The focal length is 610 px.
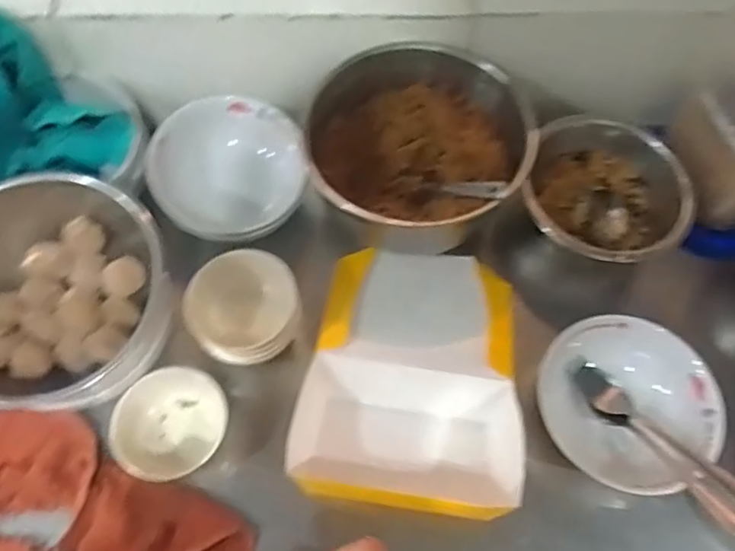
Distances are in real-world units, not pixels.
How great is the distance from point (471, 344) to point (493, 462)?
0.105m

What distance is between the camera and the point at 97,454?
52.5 cm

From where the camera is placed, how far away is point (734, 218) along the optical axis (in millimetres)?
636

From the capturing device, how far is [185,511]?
1.675ft

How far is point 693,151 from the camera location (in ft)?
2.061

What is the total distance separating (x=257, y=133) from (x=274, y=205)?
0.076m

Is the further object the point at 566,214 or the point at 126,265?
the point at 566,214

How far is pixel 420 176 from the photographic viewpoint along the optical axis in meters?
0.635

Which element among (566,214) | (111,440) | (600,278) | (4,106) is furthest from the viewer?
(600,278)

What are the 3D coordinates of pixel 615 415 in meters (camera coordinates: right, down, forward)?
(0.227, 0.128, 0.553)

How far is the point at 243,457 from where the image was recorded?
0.559m

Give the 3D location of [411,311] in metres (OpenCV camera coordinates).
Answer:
(0.043, 0.035, 0.583)

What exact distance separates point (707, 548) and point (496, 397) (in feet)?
0.701

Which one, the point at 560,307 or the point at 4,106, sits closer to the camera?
the point at 4,106

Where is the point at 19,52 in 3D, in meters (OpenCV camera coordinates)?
(-0.329, -0.211, 0.574)

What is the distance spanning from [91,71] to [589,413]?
599 mm

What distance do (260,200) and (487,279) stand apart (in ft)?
0.825

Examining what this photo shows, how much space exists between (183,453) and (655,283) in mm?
609

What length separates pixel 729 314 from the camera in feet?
2.230

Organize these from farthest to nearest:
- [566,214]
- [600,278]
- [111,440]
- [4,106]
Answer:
[600,278] > [566,214] > [4,106] > [111,440]

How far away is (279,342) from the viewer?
1.731 feet

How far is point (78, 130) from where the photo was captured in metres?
0.610

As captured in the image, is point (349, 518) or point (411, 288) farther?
point (411, 288)
